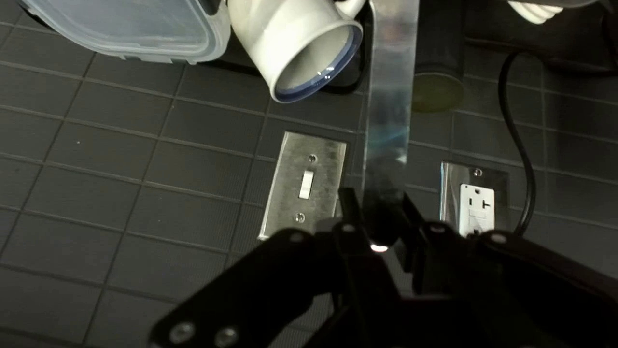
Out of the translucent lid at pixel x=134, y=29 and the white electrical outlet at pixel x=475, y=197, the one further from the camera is the white electrical outlet.
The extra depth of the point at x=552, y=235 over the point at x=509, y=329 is 27 centimetres.
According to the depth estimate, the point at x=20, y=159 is 34 centimetres from the camera.
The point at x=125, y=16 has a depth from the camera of 24 centimetres.
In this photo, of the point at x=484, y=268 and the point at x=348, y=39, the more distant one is the point at x=348, y=39.
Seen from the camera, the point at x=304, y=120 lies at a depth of 37 centimetres.
